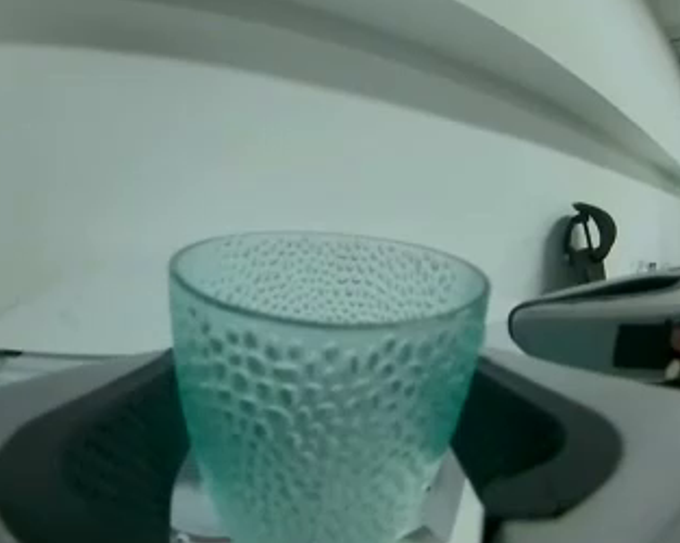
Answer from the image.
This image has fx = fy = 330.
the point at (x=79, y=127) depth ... 33.0cm.
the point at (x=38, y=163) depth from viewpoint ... 31.4cm.
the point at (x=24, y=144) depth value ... 29.9cm.
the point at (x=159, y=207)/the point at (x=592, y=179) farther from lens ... The point at (x=592, y=179).
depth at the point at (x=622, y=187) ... 121.0cm.
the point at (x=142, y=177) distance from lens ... 38.3cm.
